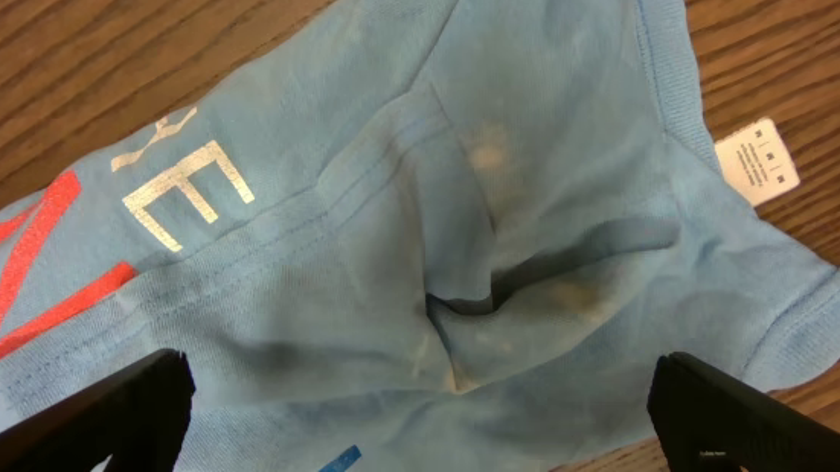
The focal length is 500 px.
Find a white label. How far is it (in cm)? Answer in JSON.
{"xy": [752, 151], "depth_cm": 17.0}
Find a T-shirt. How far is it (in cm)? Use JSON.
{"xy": [423, 235], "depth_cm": 15.6}
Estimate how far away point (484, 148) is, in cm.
15.9
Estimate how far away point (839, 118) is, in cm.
16.8
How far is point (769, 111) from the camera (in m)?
0.168
